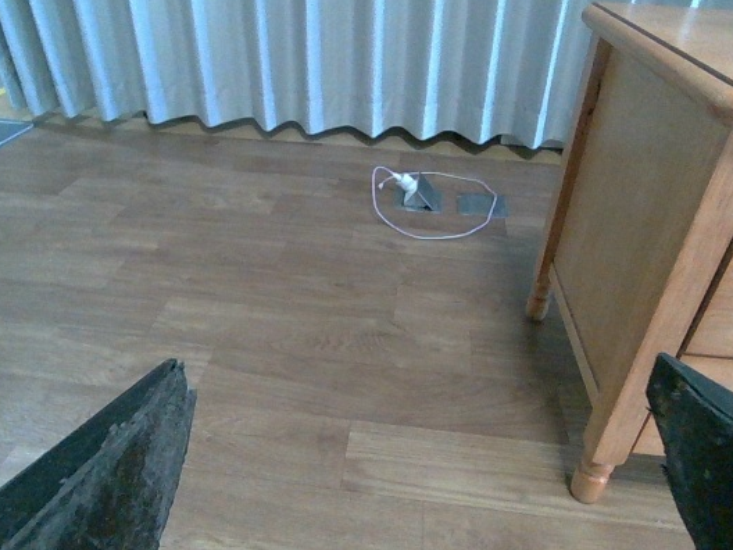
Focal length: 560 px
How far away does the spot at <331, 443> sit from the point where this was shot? The distance between the camera and the spot at <331, 443> comes out to 76.4 cm.
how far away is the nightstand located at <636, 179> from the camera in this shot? Seen from the camera, the nightstand located at <636, 179> lies at a depth of 58.0 cm.
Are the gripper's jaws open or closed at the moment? The gripper is open, with its two jaws wide apart.
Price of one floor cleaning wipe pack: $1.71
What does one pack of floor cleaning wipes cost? It costs $1.71.
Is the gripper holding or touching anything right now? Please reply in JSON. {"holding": null, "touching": null}
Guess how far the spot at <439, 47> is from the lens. Measured from the camera, the spot at <439, 47> is 152.2 cm away.
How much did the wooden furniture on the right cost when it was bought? I can't tell from the photo what it cost.
